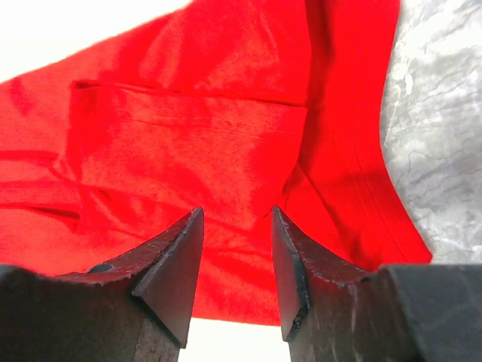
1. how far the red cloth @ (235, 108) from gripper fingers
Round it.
around 3 inches
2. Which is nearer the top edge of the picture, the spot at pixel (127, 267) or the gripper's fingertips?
the gripper's fingertips
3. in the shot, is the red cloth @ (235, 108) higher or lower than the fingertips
higher
